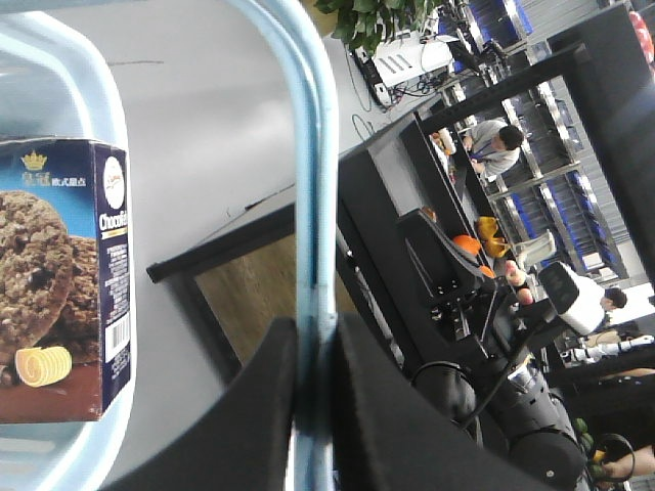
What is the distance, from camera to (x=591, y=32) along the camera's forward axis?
4.289 ft

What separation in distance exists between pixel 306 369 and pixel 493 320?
13.90 inches

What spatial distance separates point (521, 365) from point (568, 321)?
0.054 m

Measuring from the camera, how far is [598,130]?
5.036ft

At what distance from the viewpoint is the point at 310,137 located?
0.348 feet

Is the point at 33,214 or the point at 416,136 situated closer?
the point at 33,214

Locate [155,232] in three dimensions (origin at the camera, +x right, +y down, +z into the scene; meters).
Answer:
(-0.470, 0.029, 1.493)

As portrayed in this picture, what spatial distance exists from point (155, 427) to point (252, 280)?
42.2 centimetres

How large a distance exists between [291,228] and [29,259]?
102.2cm

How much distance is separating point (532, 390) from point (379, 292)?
2.431ft

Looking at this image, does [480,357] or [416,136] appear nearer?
[480,357]

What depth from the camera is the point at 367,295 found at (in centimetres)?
121.1

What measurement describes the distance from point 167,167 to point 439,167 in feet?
3.016

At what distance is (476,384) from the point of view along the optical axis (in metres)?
0.418

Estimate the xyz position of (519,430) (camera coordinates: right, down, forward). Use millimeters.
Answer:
(167, 170, 417)

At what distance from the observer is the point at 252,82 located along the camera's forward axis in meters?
2.430

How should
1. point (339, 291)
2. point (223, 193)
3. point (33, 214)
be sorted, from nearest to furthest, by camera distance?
point (33, 214) < point (339, 291) < point (223, 193)

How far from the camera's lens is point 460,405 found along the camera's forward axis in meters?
0.416

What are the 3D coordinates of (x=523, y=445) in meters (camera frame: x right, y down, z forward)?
(0.169, 0.181, 0.414)

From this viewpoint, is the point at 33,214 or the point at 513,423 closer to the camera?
the point at 33,214

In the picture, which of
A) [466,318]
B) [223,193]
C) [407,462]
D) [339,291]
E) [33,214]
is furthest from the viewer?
[223,193]

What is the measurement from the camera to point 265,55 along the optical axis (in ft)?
8.817

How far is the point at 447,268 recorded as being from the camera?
37.6 centimetres
